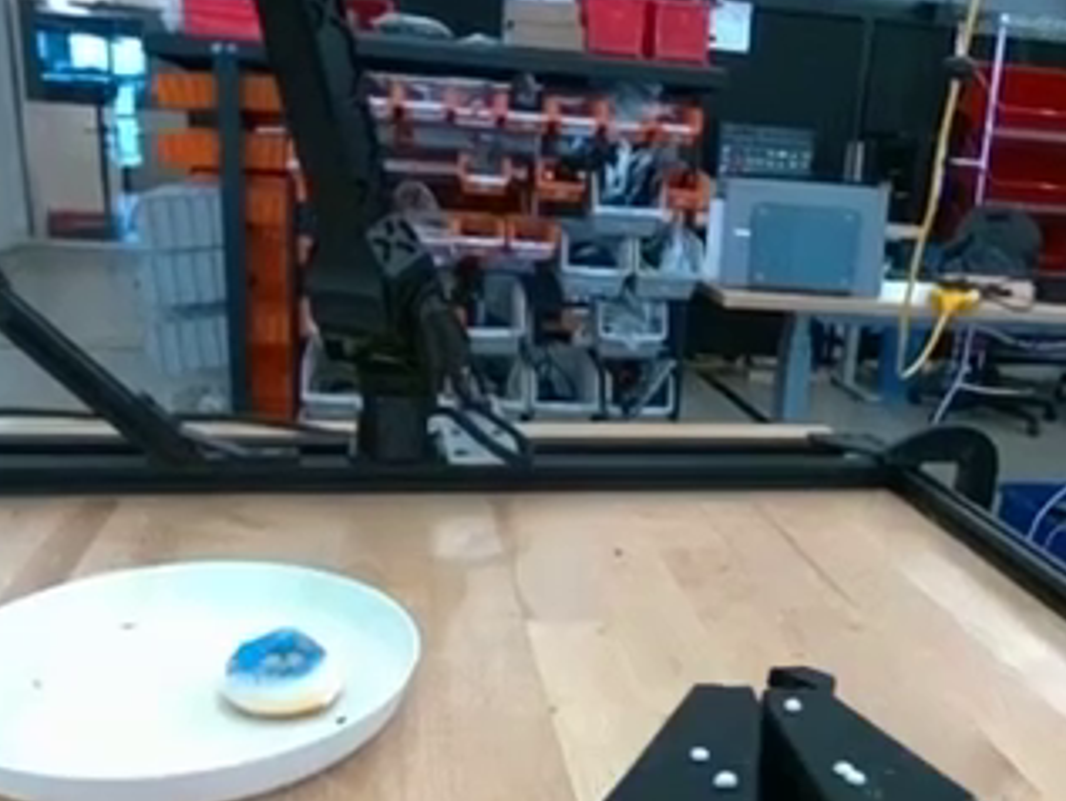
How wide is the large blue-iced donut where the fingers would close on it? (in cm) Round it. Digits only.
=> 5
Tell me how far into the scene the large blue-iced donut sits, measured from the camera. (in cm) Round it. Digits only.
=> 44
